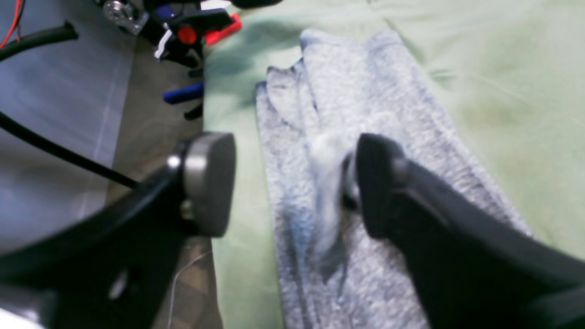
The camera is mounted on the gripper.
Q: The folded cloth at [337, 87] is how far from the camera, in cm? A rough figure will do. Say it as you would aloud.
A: Twenty-two centimetres.
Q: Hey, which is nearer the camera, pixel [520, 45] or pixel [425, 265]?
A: Pixel [425, 265].
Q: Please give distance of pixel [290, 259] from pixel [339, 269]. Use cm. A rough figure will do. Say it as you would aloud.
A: Three centimetres.
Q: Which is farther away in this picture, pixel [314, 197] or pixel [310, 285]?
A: Pixel [314, 197].
